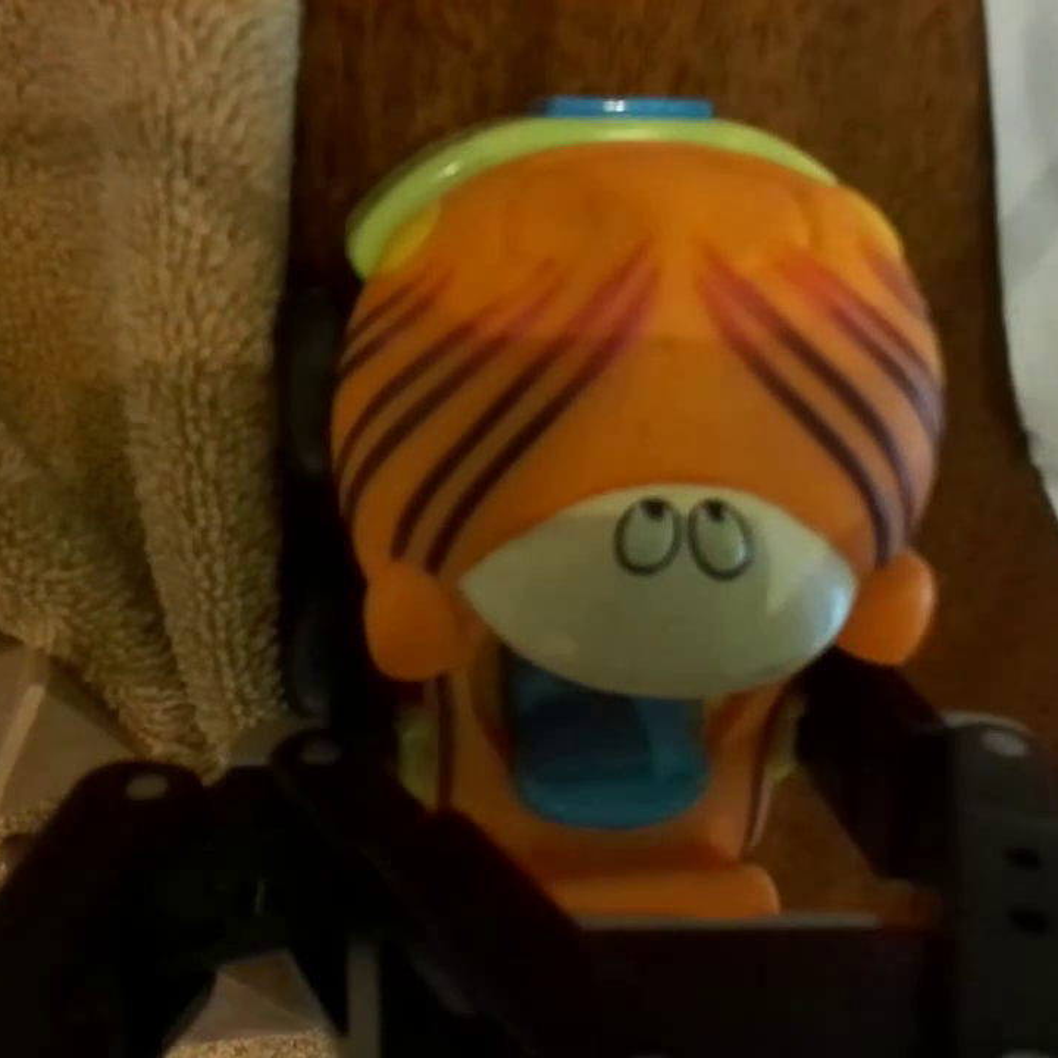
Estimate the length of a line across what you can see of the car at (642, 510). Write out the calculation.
Actual size ≈ 6.7 cm
Opposite edges: (340, 505), (922, 515)
Apparent size = √((922 − 340)² + (515 − 505)²) = 582 px
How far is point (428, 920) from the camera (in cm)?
8.9
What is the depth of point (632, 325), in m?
0.114
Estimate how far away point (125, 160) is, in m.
0.130
